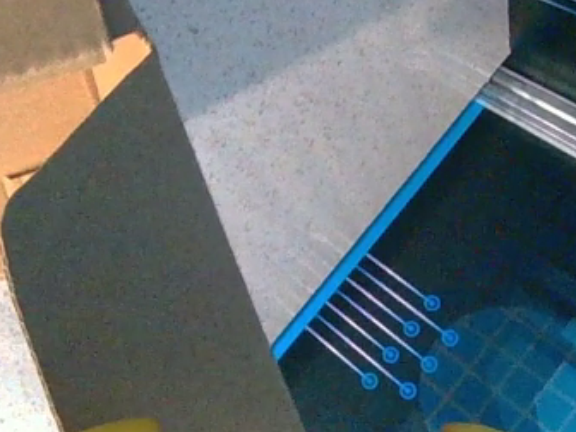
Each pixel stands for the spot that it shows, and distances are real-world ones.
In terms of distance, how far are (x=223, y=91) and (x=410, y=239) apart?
417 mm

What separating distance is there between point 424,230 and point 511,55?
0.221 meters

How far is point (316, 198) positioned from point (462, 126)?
284mm

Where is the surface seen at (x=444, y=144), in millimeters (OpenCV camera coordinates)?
(186, -85, 793)

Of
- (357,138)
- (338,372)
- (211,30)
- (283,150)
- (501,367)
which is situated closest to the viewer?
(211,30)

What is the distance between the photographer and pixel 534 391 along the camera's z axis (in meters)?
0.683

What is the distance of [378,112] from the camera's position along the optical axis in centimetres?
59.2

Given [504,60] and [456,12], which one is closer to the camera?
[456,12]

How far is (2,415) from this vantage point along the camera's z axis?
17.45 inches

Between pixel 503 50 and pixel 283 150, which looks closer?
pixel 283 150

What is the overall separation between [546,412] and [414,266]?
0.676 feet

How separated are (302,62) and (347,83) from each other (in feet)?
0.235

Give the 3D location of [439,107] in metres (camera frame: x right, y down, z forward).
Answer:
(0.156, -0.112, 0.687)

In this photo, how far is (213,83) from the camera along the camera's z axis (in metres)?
0.412

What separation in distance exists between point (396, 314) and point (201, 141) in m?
0.399

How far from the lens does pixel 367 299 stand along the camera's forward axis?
771mm

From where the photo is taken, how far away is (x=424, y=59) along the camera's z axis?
60.2cm

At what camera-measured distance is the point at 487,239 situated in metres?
0.753

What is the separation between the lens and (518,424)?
0.676 metres

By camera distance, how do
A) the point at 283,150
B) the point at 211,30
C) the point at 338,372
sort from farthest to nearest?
the point at 338,372 → the point at 283,150 → the point at 211,30

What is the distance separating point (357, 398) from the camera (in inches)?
28.92

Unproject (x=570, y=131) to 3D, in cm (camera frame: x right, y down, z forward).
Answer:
(31.7, -9.5, 74.6)

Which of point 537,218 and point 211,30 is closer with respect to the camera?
point 211,30
